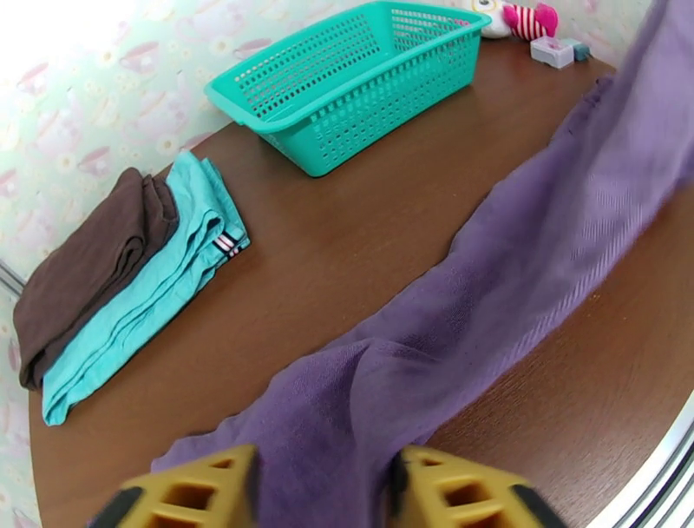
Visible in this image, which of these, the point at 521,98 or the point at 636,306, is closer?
the point at 636,306

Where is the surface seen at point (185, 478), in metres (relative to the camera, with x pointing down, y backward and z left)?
(0.047, -0.069, 0.034)

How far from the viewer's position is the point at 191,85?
0.494m

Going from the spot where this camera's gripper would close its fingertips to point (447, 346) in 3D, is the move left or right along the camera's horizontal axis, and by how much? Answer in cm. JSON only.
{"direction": "right", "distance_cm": 7.7}

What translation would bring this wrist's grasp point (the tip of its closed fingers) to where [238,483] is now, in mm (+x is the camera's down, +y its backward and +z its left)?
(0, 18, 24)

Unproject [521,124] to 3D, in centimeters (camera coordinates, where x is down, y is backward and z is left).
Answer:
(-17.7, -36.0, -22.5)

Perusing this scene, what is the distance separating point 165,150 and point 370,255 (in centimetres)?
43.2

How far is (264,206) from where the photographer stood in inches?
16.14

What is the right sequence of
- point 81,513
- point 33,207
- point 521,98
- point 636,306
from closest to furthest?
point 636,306
point 81,513
point 521,98
point 33,207

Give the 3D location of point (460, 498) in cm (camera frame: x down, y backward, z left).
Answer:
(5.0, -6.6, -2.9)

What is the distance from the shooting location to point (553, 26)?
400mm

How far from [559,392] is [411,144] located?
303 millimetres

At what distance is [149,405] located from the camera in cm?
30.7

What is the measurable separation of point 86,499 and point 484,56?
0.817 metres

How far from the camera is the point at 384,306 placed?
11.14 inches

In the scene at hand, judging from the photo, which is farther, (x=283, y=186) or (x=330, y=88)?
(x=330, y=88)

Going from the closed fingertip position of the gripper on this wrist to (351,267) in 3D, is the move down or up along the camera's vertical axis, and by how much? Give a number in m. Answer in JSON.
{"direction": "up", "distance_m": 0.055}

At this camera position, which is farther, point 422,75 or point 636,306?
point 422,75

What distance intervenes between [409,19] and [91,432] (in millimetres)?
715

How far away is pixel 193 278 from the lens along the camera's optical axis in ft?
1.136

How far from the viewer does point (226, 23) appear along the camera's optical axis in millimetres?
450

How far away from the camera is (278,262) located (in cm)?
35.4

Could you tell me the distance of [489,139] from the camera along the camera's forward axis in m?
0.361

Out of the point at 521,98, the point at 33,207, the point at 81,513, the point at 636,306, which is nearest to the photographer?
the point at 636,306

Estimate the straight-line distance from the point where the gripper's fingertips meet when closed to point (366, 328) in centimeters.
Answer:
18.5

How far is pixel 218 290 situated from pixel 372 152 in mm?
229

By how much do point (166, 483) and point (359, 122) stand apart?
1.196ft
